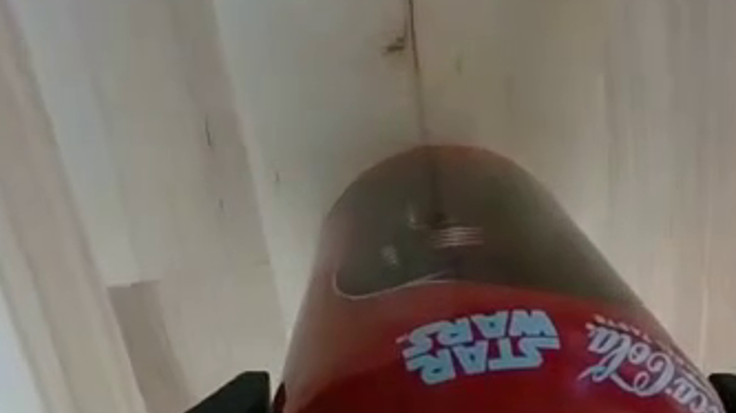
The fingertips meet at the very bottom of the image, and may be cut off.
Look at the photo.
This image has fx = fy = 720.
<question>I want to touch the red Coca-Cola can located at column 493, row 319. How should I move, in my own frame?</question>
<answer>0.5cm left, 2.4cm up and 2.1cm back to get there.</answer>
